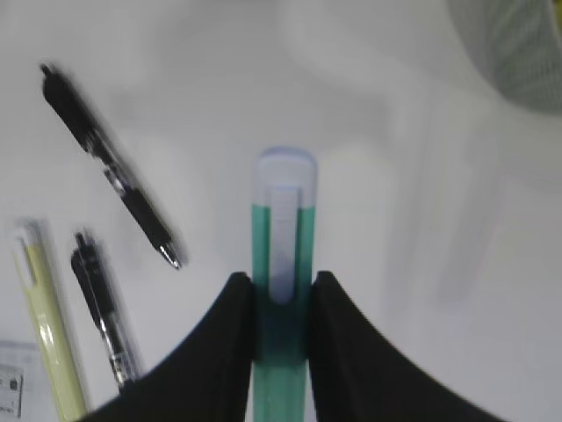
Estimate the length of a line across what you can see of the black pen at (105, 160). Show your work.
Physical size ≈ 15.1 cm
Opposite edges: (41, 66), (179, 268)
Size in pixels = √((179 − 41)² + (268 − 66)²) = 245 px
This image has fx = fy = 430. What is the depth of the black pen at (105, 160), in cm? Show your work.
Depth = focal length × physical size / size in pixels = 430 × 15.1 / 245 = 26.5 cm
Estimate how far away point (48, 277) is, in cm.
27.3
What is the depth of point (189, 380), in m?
0.070
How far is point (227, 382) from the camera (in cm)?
7.1
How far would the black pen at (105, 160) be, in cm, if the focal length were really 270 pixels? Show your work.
Depth = focal length × physical size / size in pixels = 270 × 15.1 / 245 = 16.6 cm
